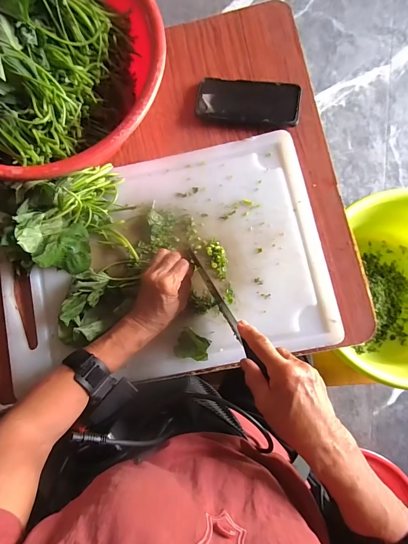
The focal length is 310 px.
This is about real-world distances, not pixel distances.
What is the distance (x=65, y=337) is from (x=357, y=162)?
105.3cm

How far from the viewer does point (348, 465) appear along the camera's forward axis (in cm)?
29.8

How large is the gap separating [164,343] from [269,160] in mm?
329

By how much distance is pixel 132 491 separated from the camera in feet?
0.784

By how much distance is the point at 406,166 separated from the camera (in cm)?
112.8

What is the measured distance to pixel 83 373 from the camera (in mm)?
351

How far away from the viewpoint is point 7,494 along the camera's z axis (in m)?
0.233

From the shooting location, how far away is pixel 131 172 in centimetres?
50.4

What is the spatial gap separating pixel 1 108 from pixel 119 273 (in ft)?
0.861

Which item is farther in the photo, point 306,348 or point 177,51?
point 177,51

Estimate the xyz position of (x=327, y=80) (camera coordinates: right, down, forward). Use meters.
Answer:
(0.391, -0.619, 1.158)

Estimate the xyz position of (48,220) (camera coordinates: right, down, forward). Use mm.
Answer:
(-229, -73, 438)

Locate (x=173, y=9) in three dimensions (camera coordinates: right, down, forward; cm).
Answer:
(-12.3, -92.4, 120.0)

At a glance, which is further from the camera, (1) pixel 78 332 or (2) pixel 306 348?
(2) pixel 306 348

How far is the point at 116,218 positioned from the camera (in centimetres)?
48.2

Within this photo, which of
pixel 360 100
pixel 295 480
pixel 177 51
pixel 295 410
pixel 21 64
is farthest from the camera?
pixel 360 100

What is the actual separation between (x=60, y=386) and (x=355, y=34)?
4.637 ft

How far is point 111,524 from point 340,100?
1.291 m

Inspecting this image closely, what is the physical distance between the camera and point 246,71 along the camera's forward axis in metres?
0.566

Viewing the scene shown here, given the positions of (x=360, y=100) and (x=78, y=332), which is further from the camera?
(x=360, y=100)

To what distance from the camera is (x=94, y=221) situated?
0.467 metres

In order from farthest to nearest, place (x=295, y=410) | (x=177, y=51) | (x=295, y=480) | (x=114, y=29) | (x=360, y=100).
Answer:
(x=360, y=100)
(x=177, y=51)
(x=114, y=29)
(x=295, y=480)
(x=295, y=410)

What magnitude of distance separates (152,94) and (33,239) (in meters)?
0.253
